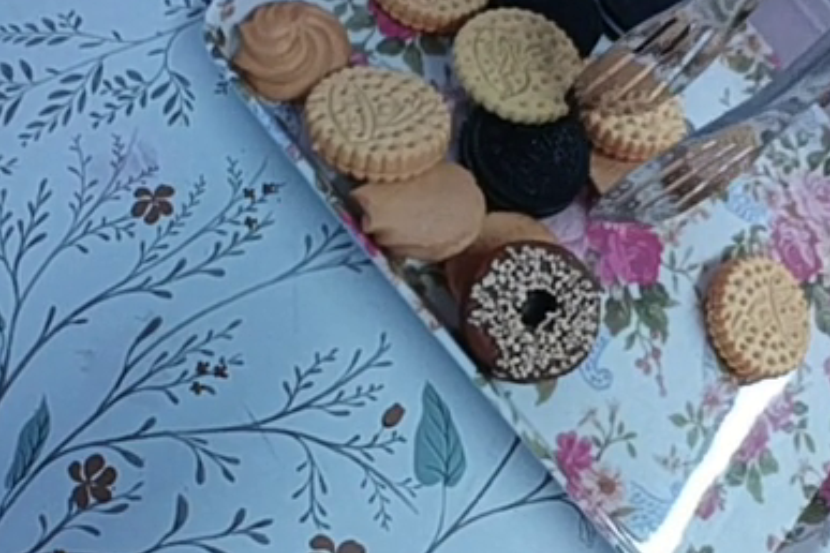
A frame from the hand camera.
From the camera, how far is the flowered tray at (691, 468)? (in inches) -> 9.4in
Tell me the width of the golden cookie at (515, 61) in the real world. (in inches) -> 1.7in
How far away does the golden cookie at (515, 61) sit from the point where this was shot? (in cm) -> 24.7cm
